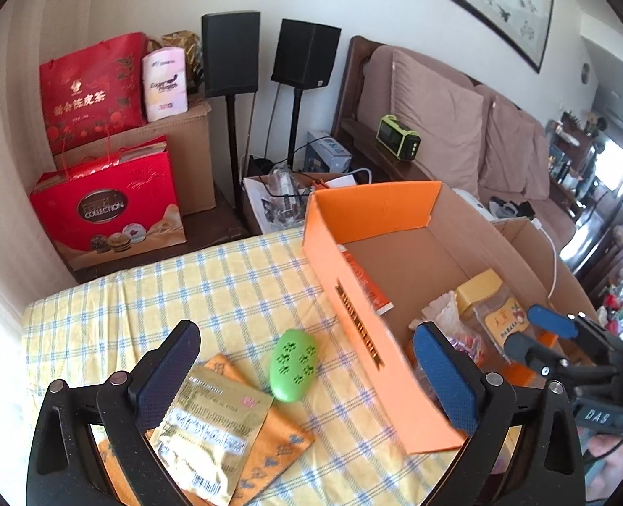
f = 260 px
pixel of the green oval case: (293,365)
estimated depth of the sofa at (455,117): 79cm
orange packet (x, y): (279,453)
